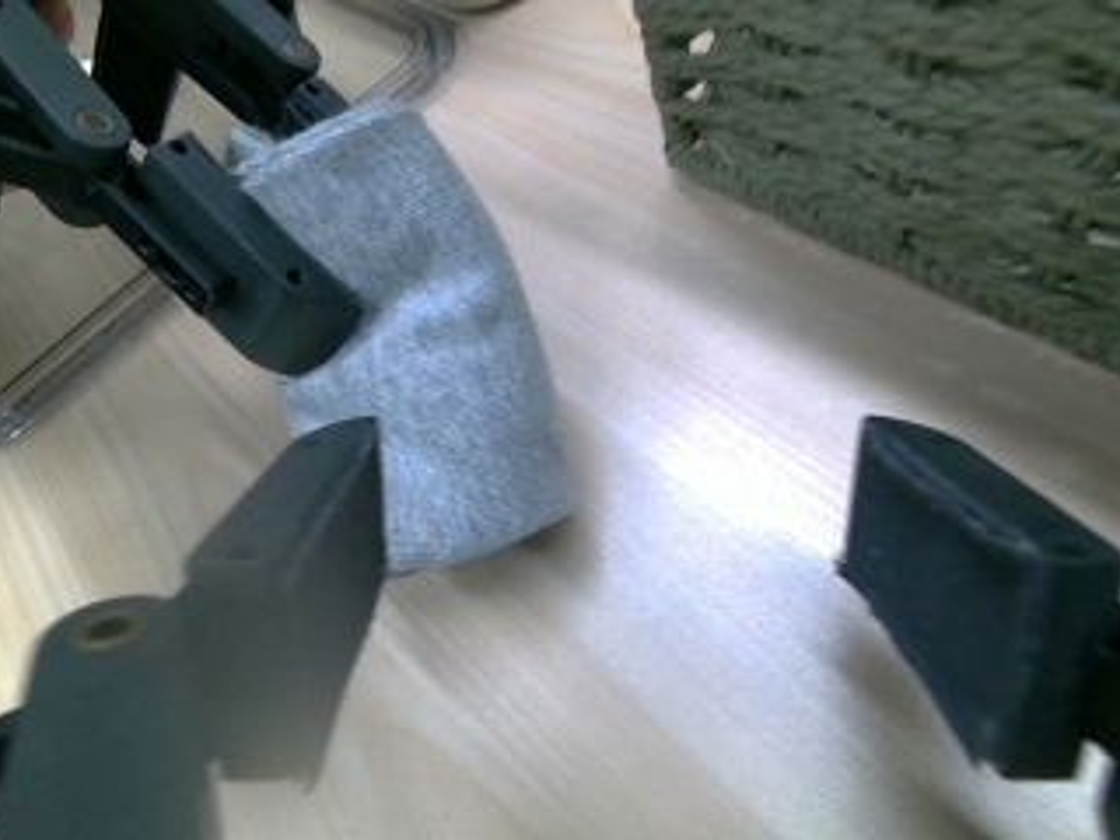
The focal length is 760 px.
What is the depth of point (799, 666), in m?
0.117
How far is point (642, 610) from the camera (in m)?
0.129
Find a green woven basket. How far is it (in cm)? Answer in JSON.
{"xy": [1034, 148], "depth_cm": 10.9}
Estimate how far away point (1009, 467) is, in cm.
12.3
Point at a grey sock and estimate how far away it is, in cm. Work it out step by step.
Location: (358, 183)
Opposite edges: (340, 116), (466, 557)
Apparent size = sqrt((466 - 340)^2 + (557 - 116)^2) = 459 px
Real size ≈ 7.3 cm
Distance = focal length * real size / apparent size = 760 * 7.3 / 459 = 12.1 cm
